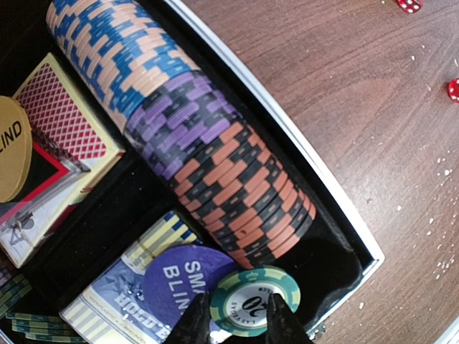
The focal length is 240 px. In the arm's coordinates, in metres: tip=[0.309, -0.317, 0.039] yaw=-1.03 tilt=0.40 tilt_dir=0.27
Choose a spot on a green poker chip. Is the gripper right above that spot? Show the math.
Green poker chip: at (241, 295)
Going straight down, the gripper lands at: (238, 304)
Gap right in the picture ~ 0.000 m
Gap up in the picture ~ 0.006 m
Picture right, in the arm's axes = (cos(yaw), sin(yaw)) = (cos(-1.03), sin(-1.03)) = (0.515, -0.857)
Picture up, in the arm's axes = (-sin(yaw), cos(yaw)) = (0.857, 0.515)
Move = gap right * picture right + gap up * picture up = 0.000 * (0.515, -0.857) + 0.006 * (0.857, 0.515) = (0.005, 0.003) m
Target = tip + move = (0.309, -0.317) + (0.005, 0.003) = (0.314, -0.314) m
Distance to move = sqrt(0.005**2 + 0.003**2) = 0.006 m
Lined up (within 0.02 m)? 0.006 < 0.02, so yes
